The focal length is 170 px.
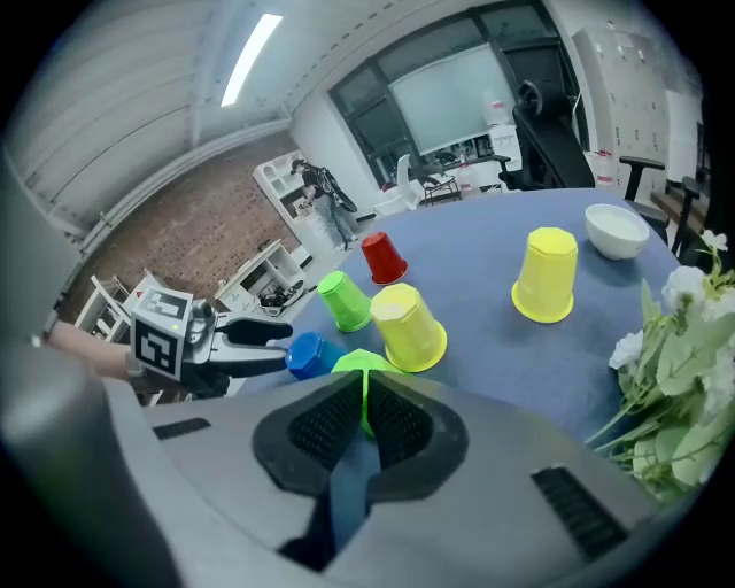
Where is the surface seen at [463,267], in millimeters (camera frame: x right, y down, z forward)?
(152, -33, 253)

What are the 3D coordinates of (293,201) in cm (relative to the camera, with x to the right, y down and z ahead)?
(-132.1, -154.9, 278.5)

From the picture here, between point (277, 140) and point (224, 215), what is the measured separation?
1.839 meters

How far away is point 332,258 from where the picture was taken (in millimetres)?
2801

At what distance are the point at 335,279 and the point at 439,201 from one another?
2.851 meters

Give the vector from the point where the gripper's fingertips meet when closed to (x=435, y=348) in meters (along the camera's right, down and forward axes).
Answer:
(0.079, 0.010, 0.062)

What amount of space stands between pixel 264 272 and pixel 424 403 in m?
3.114

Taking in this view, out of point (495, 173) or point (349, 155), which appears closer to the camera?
point (495, 173)

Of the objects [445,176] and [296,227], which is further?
[296,227]

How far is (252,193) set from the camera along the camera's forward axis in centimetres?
242.3

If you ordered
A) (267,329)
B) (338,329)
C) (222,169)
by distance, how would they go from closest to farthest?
(267,329), (338,329), (222,169)

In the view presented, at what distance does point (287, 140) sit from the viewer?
2682mm

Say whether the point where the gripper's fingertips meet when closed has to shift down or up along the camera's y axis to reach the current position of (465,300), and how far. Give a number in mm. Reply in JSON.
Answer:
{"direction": "up", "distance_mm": 37}

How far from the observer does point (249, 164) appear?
90.60 inches

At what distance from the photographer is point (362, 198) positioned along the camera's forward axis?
3.221 m

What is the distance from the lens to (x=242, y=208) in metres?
2.359

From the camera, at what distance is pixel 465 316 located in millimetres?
194

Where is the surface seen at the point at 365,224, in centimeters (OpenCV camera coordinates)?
(-2.8, -127.0, 335.0)

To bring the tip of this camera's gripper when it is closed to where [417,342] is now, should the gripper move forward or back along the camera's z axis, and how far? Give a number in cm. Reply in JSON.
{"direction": "forward", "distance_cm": 5.0}

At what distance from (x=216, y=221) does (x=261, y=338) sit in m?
3.069

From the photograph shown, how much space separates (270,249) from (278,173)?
56.89 inches

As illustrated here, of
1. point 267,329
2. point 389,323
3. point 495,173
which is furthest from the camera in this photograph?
point 495,173

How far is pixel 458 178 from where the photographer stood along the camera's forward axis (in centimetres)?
195.9

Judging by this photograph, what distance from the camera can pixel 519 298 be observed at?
159mm

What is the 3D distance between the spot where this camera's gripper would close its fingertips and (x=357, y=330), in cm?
16.1

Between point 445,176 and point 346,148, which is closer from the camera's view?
point 445,176

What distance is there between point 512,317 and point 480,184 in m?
2.727
